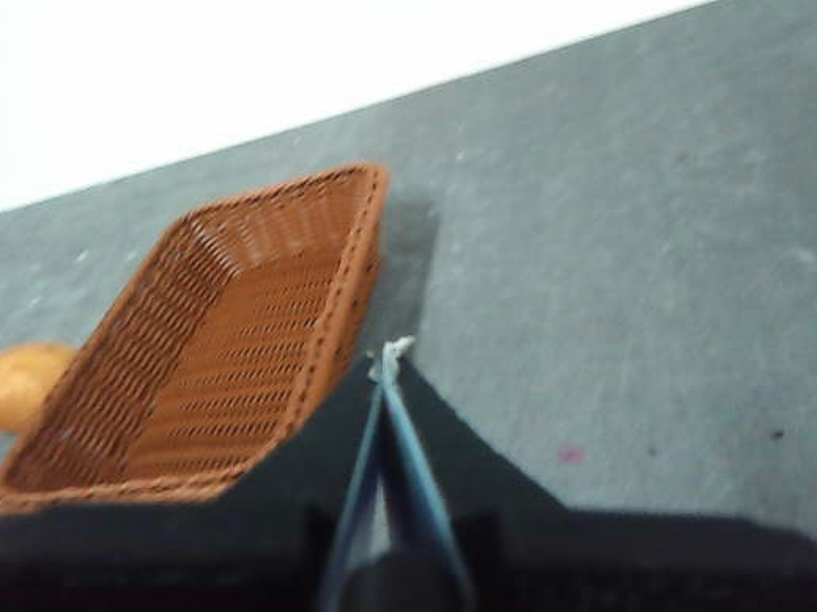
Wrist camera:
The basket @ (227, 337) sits 15.1 inches from the gripper's fingertips.
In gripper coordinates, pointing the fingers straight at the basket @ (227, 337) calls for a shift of 4.5 inches left and 6.9 inches down.
